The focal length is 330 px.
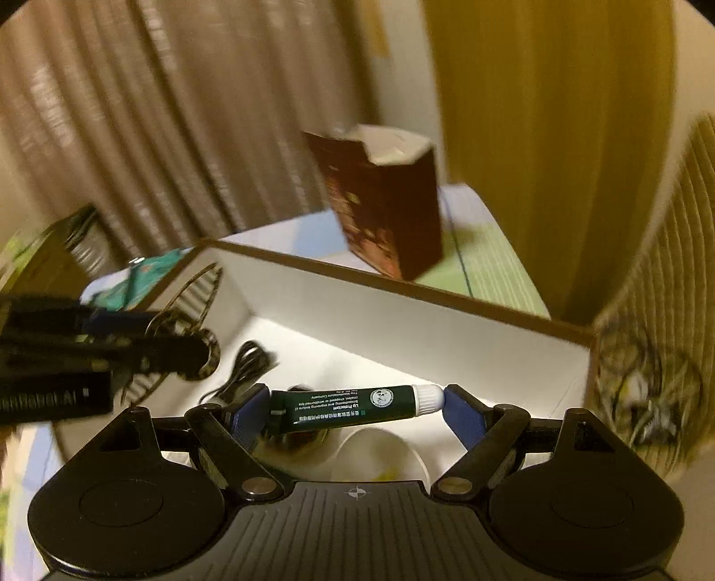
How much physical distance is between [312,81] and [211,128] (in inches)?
17.01

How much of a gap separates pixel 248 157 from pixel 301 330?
1.171 m

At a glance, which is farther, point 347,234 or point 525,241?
point 525,241

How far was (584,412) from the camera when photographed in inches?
3.03

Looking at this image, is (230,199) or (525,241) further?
(230,199)

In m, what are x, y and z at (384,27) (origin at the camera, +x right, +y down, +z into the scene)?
(0.062, -0.607, 0.529)

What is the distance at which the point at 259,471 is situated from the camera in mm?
62

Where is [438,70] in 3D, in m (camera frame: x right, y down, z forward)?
(0.108, -0.310, 0.344)

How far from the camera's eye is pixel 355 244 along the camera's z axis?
0.372m

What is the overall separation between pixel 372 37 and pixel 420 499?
875 millimetres

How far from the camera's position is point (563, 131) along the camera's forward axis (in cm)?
39.6

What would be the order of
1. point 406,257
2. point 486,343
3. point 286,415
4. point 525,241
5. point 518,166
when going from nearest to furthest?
point 286,415
point 486,343
point 406,257
point 518,166
point 525,241

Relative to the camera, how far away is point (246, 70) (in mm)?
936

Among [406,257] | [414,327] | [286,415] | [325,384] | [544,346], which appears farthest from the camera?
[406,257]

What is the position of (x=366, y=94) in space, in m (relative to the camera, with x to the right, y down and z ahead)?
(0.038, -0.793, 1.050)

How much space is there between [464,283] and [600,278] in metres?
0.561

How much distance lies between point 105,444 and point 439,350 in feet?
0.676

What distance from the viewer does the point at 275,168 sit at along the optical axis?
125.8 cm

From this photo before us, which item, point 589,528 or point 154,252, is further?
point 154,252

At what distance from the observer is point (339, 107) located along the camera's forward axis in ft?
3.464

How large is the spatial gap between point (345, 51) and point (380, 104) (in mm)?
245

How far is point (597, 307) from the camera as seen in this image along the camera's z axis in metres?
0.715

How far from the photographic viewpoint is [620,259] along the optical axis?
23.72 inches
